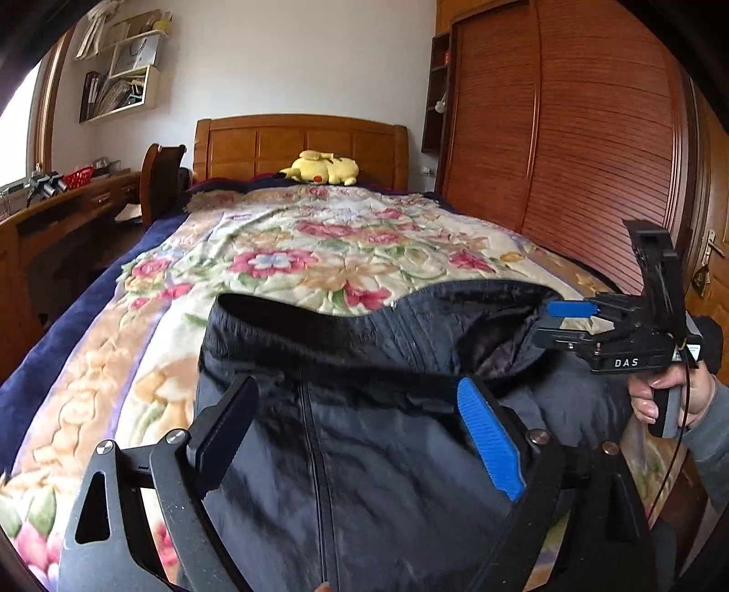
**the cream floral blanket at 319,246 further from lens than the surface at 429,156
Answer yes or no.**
no

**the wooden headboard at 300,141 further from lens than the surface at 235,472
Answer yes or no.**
yes

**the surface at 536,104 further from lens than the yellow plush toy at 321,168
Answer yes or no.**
no

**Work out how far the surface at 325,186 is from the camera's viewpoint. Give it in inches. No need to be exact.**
I'd say 57 in.

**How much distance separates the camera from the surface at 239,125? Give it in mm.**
The camera is 1341 mm from the surface at 239,125.

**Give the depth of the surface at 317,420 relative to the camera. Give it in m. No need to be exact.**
Estimated at 0.22 m.

